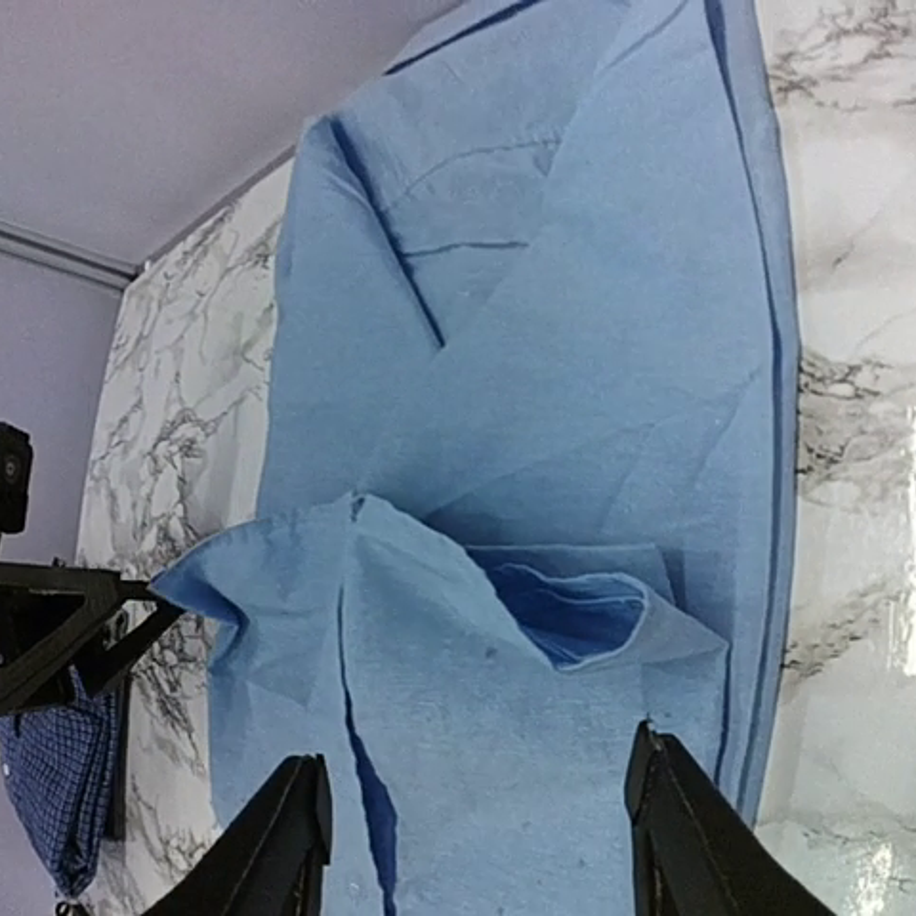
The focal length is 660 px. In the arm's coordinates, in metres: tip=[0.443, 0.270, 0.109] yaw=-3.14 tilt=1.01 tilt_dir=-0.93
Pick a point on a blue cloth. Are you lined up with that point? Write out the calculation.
Blue cloth: at (516, 552)
Going straight down, the gripper lands at: (693, 718)
Gap right in the picture ≈ -0.054 m
Gap up in the picture ≈ 0.051 m
Picture right, in the arm's axes = (cos(yaw), sin(yaw)) = (cos(-3.14), sin(-3.14)) = (-1.000, -0.002)
Picture up, in the arm's axes = (-sin(yaw), cos(yaw)) = (0.002, -1.000)
Move = gap right × picture right + gap up × picture up = -0.054 × (-1.000, -0.002) + 0.051 × (0.002, -1.000) = (0.054, -0.051) m
Goal = tip + move = (0.443, 0.270) + (0.054, -0.051) = (0.497, 0.219) m
Distance to move = √(0.054² + (-0.051)²) = 0.074 m
Lined up (within 0.02 m)? 0.074 ≥ 0.02, so no
